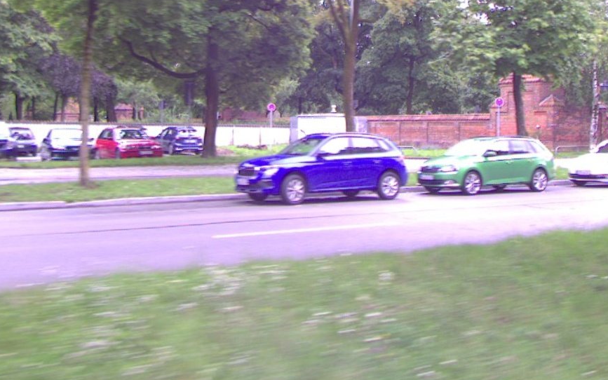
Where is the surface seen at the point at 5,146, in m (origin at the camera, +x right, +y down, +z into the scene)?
(-10.12, -1.42, 23.47)

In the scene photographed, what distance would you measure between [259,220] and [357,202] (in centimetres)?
344

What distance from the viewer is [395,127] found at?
48.5m

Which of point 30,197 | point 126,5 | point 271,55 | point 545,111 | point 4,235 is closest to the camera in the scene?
point 4,235

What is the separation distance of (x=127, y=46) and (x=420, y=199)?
16.3 m

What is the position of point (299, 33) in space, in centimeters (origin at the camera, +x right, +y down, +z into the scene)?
(-18, -545, 2464)

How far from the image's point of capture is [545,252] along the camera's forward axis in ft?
22.4

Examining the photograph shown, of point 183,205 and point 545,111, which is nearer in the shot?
point 183,205

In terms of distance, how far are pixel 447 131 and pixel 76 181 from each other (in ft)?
105

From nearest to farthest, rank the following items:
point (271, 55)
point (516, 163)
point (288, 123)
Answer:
point (516, 163) → point (271, 55) → point (288, 123)

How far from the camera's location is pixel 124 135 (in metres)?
26.0

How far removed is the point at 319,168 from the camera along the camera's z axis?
50.4ft

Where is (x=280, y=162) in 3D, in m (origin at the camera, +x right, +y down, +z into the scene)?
(-0.50, -0.59, 14.80)

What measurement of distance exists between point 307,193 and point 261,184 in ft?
6.92

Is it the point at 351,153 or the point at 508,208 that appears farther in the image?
the point at 351,153

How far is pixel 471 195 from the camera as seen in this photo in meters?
15.2

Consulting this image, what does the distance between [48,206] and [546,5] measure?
15.1 metres

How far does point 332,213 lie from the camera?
11.9m

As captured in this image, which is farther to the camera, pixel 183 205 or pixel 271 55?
pixel 271 55

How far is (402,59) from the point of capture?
239 feet

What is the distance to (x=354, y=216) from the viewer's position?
11.5 metres

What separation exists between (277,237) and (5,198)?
24.9 ft

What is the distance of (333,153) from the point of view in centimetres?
1555
